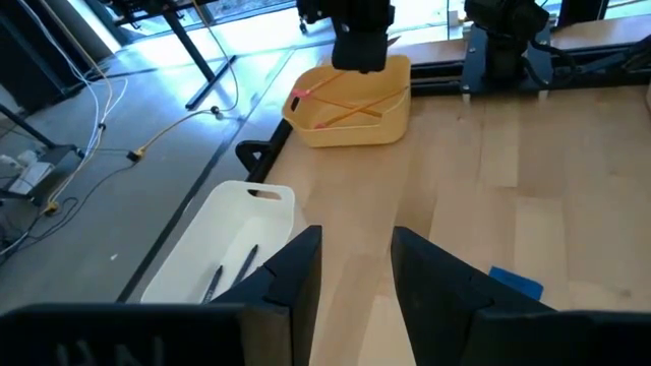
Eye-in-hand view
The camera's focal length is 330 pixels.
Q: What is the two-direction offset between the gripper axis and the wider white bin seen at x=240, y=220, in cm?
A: To line the gripper up with the wider white bin seen at x=240, y=220 in its own frame, it should move 14.6 centimeters left and 16.6 centimeters down.
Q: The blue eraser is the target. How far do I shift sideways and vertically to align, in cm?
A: 19.7 centimeters right and 15.4 centimeters down, then it's aligned.
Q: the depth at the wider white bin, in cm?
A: Depth: 50.5 centimeters.
